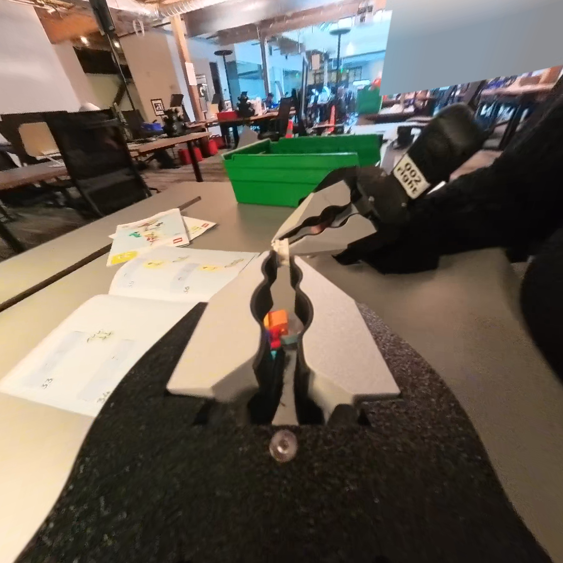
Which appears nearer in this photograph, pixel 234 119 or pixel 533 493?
pixel 533 493

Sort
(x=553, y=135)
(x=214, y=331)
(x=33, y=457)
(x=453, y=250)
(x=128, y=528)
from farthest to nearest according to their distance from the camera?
(x=453, y=250), (x=553, y=135), (x=33, y=457), (x=214, y=331), (x=128, y=528)

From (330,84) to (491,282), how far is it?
625.3 cm

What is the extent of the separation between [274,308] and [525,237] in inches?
13.23

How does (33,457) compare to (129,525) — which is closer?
(129,525)

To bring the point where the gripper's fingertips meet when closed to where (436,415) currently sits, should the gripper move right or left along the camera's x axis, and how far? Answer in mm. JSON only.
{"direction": "right", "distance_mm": 38}

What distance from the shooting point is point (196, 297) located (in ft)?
0.909

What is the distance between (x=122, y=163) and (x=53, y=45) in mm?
6050

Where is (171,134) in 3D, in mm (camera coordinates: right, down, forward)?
(-1391, -1857, 2976)

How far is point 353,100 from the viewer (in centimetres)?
465.3

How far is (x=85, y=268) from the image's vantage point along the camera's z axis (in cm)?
36.9

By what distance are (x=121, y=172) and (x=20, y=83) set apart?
5.466 m

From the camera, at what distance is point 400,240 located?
1.064 ft

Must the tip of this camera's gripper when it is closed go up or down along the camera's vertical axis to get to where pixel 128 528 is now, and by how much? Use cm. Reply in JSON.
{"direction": "down", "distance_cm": 5.6}

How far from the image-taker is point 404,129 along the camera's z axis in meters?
1.245

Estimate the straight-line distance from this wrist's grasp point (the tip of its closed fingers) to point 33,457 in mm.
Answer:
219

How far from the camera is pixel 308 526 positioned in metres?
0.040

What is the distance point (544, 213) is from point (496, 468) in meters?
0.303

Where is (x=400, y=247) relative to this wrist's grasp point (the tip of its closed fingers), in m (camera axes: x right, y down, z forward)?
(0.163, -0.031, 0.171)

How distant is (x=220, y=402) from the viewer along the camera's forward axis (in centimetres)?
6.3

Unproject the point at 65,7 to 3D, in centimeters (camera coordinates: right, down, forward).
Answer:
(-406.5, -514.5, 444.0)

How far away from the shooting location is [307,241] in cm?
20.6

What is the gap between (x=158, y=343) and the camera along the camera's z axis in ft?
0.254

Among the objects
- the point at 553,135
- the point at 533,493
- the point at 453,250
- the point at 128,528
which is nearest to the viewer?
the point at 128,528

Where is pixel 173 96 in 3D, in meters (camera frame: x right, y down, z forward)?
(-2.023, -3.456, 4.422)

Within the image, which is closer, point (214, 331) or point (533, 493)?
point (214, 331)

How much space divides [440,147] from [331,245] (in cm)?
11.7
